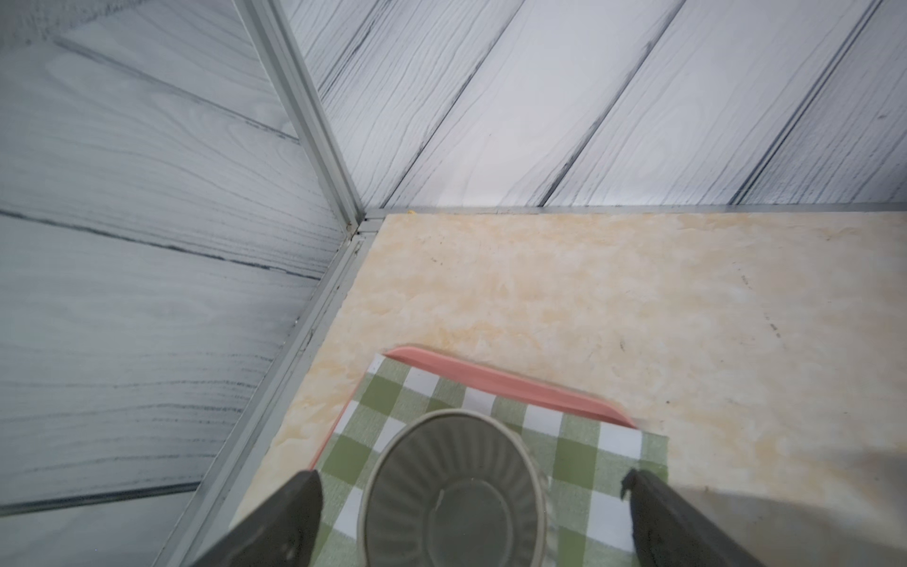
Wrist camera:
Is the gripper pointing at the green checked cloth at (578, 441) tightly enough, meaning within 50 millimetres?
No
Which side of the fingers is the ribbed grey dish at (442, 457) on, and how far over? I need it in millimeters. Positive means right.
-13
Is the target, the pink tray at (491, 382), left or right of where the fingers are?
right
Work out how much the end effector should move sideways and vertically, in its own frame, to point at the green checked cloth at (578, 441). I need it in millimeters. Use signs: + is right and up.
77, -87
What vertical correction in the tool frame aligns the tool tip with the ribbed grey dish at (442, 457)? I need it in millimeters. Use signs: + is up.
-81
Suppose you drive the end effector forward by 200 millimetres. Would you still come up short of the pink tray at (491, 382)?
No
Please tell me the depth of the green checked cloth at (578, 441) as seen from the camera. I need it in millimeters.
211
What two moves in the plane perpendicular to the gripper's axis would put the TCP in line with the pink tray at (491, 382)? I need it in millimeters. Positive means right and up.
22, -81
